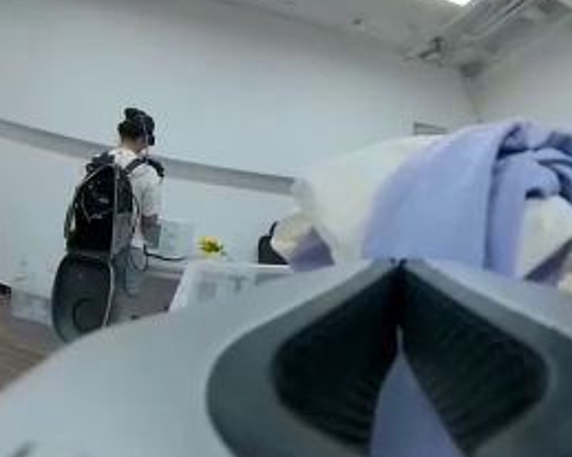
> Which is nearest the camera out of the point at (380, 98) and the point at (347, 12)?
point at (347, 12)
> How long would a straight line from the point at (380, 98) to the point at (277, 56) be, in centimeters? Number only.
113
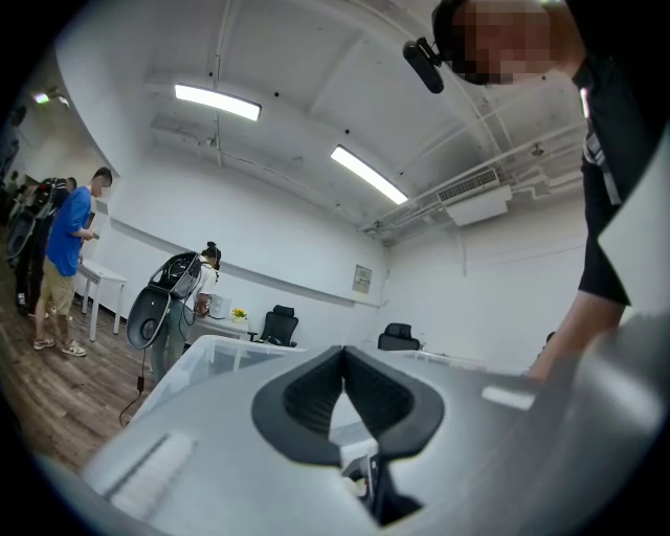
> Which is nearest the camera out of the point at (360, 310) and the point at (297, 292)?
point at (297, 292)
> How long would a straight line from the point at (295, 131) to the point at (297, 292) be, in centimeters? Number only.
247
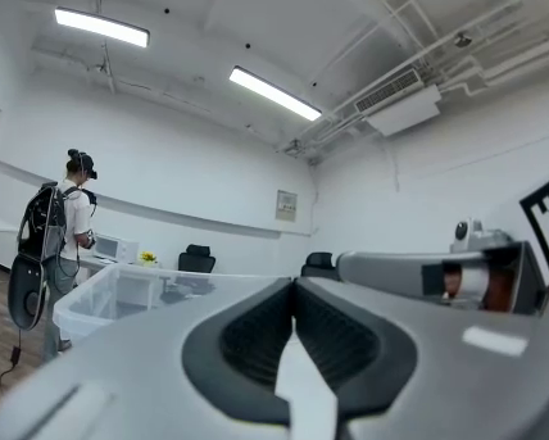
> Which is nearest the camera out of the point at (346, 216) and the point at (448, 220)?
point at (448, 220)
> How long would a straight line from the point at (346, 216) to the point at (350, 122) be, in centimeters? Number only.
150
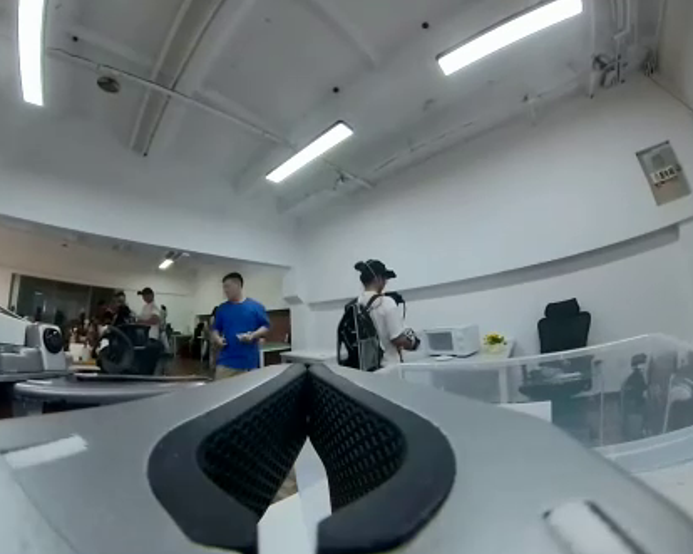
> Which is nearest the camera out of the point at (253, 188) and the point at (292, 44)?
point at (292, 44)
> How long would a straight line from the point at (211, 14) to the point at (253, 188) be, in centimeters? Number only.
253
